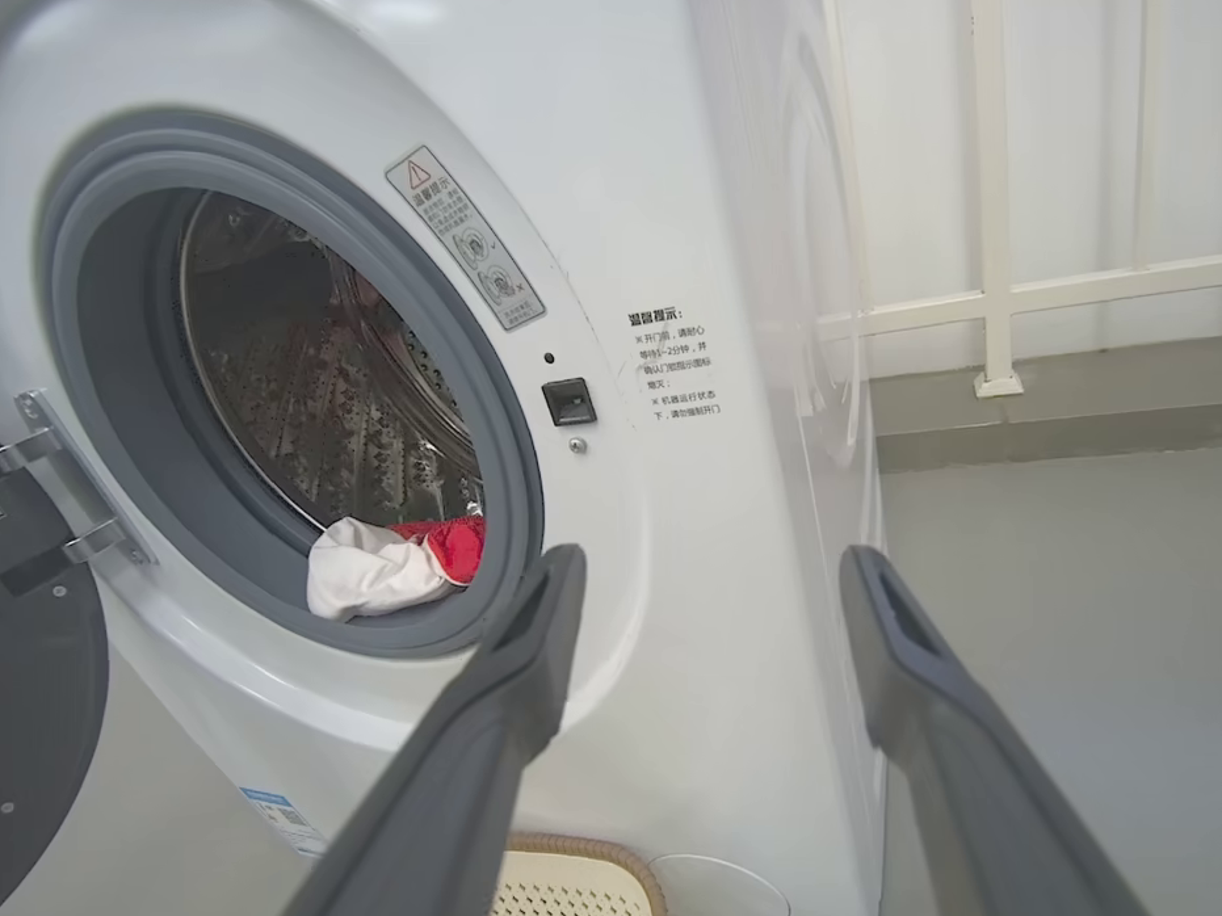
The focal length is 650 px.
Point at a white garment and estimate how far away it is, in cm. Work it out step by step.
Pixel: (374, 574)
Endpoints: (309, 574), (432, 554)
Span in pixels = √((432 - 309)² + (574 - 554)²) = 125 px
Real span ≈ 8.7 cm
Depth = focal length · real span / span in pixels = 650 · 8.7 / 125 = 45.2 cm
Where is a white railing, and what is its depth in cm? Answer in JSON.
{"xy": [887, 314], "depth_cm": 99.0}
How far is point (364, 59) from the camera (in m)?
0.240
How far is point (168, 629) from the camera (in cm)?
47.1
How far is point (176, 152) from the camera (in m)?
0.285
